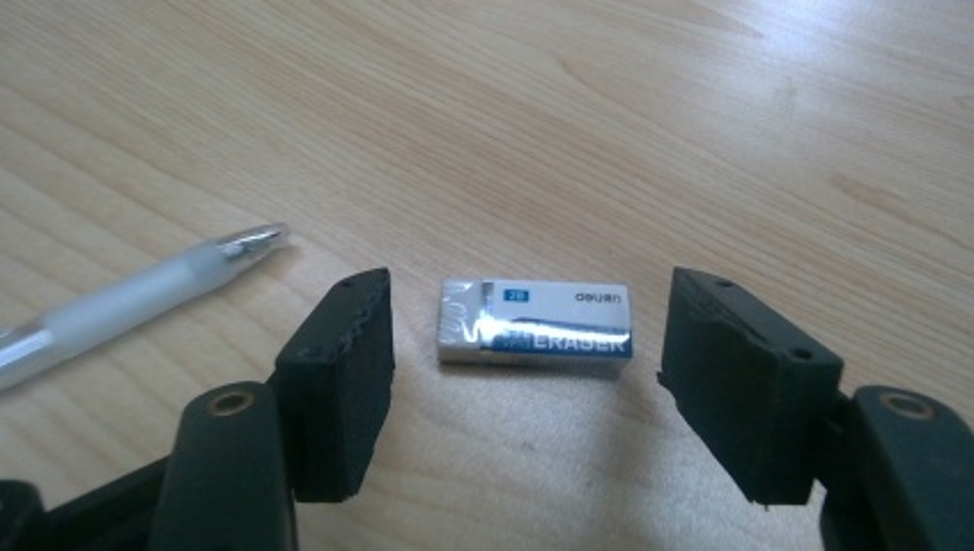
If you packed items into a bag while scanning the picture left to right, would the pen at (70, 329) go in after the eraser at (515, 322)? No
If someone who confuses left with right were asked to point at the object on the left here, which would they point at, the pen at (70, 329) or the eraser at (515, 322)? The eraser
